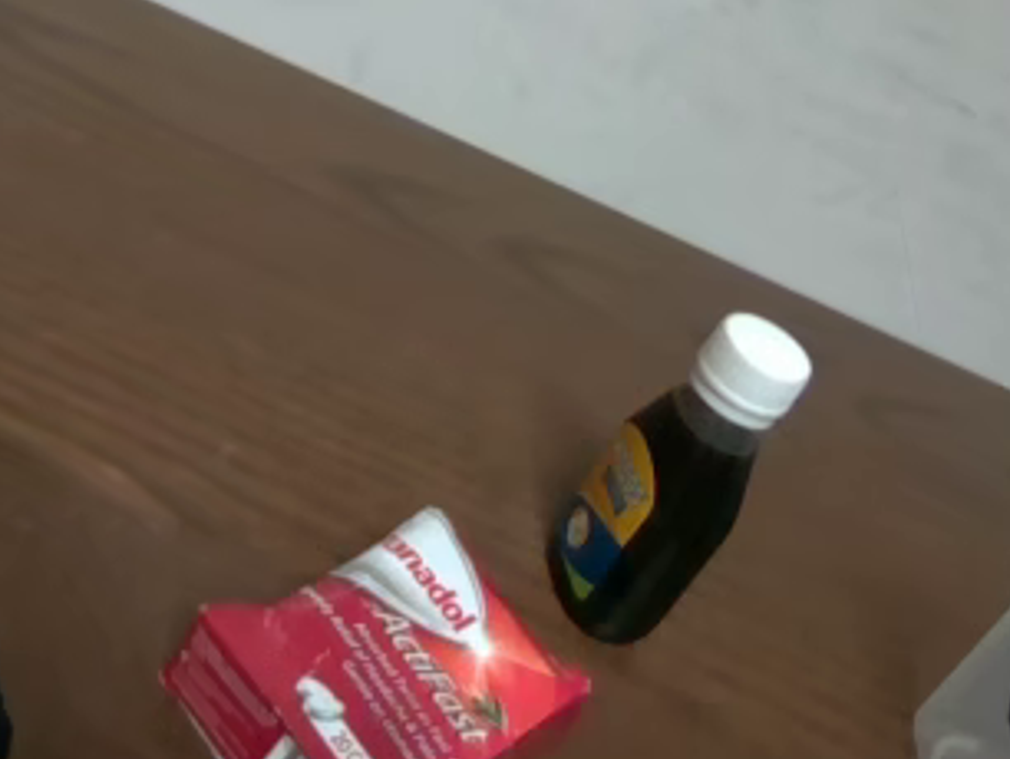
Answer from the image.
- the bottle width: 4.2 centimeters.
- lens-to-bottle distance: 32.4 centimeters.
